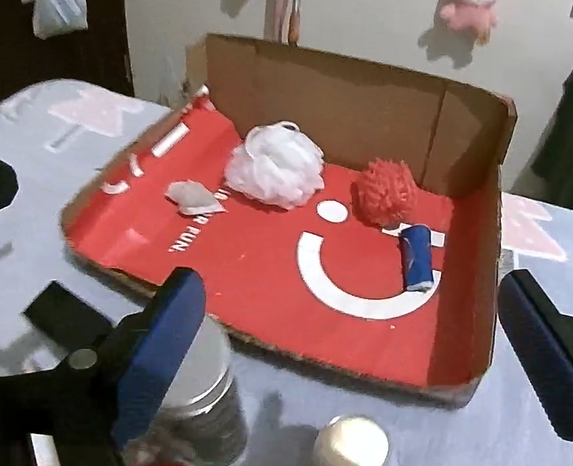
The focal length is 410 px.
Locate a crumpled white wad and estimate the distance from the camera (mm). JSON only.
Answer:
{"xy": [193, 197], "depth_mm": 410}

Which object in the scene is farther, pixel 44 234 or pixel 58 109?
pixel 58 109

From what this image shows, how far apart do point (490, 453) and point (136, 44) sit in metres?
1.939

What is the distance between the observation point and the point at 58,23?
3.680 feet

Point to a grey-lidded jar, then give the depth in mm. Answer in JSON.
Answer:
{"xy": [206, 397], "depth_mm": 175}

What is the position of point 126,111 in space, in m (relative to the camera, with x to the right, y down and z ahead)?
(-0.246, -0.172, 0.569)

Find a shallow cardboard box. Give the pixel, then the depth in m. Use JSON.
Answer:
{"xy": [353, 90], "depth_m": 0.415}

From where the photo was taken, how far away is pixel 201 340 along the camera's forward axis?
0.628 feet

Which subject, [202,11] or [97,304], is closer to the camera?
[97,304]

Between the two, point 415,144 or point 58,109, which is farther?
point 58,109

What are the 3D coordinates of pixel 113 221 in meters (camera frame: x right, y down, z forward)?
(-0.171, -0.005, 0.382)

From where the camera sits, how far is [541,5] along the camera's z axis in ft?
3.127

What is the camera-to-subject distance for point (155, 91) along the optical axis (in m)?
1.809

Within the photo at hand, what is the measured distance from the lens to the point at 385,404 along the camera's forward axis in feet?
0.941

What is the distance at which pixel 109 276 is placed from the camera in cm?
36.4

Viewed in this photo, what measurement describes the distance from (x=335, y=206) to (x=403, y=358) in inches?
7.31

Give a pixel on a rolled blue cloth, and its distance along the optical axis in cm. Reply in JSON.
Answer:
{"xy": [416, 258], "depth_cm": 36.7}

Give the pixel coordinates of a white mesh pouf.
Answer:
[276,167]

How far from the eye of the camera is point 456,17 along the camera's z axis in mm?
1030

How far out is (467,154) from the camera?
15.91 inches

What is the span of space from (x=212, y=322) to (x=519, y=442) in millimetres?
247

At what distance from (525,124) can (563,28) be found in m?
0.384

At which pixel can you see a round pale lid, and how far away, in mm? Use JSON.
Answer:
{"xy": [353, 454], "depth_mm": 195}
